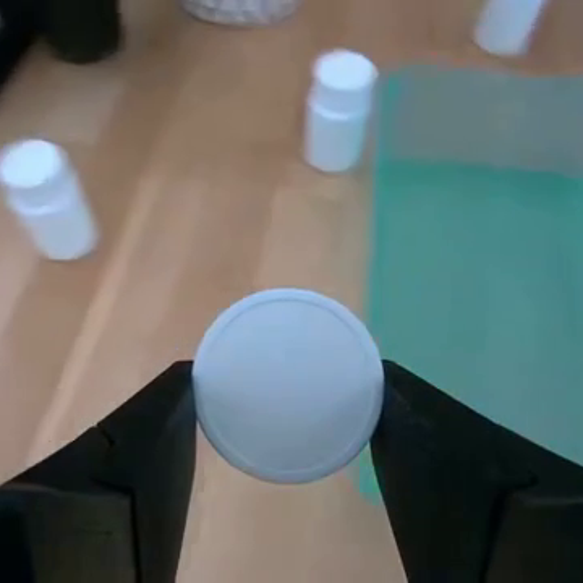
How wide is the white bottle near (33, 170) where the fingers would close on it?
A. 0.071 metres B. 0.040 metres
B
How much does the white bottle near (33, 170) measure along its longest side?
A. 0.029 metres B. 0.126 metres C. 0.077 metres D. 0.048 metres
C
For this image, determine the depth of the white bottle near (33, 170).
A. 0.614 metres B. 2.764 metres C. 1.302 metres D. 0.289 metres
D
